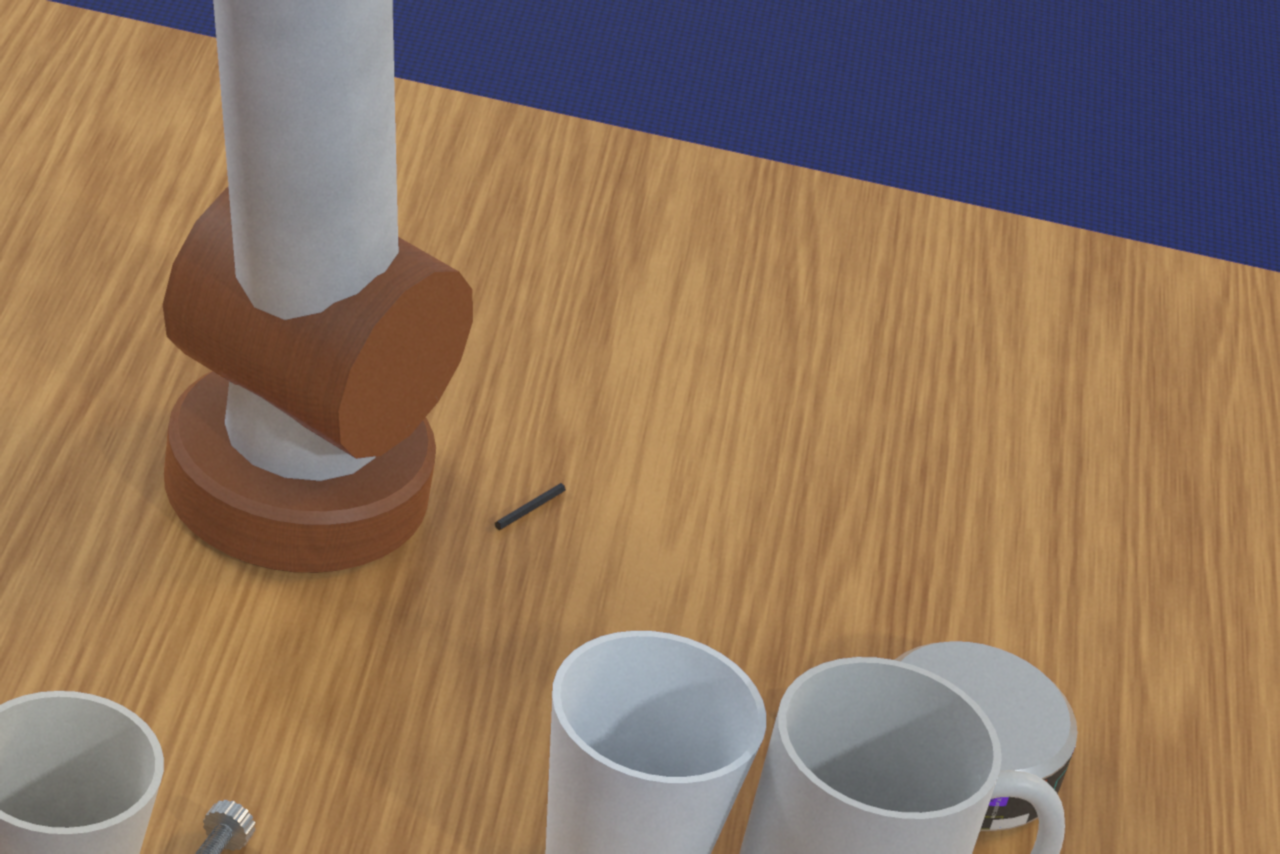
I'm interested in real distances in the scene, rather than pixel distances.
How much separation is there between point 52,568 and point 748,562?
0.308m

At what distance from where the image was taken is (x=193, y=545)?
1.304 meters

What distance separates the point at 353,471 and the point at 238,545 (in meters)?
0.059

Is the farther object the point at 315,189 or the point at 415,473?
the point at 415,473

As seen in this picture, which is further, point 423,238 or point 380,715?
point 423,238

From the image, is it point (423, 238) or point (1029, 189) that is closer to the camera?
point (423, 238)

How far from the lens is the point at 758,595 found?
134.2 centimetres

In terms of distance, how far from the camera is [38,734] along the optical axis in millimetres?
1110

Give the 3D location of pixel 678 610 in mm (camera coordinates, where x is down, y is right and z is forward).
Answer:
(80, 17, 1325)

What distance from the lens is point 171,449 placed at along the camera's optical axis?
1305 millimetres

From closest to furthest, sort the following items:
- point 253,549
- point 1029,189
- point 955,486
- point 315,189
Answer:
point 315,189, point 253,549, point 955,486, point 1029,189

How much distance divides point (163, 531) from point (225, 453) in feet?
0.145

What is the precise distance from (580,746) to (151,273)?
0.451 metres

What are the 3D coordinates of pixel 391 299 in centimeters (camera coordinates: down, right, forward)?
(-5.2, -10.1, 123.1)

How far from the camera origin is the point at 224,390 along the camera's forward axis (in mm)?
1335

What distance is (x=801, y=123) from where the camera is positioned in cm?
328.4

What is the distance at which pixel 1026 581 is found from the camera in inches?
54.39

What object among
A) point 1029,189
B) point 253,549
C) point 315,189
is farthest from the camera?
point 1029,189

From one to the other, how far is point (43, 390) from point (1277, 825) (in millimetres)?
578

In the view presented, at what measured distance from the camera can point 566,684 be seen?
1137mm

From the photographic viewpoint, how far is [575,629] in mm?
1304

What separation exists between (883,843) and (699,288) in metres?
0.485

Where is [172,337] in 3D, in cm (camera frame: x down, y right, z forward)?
(-3.8, -19.8, 128.3)
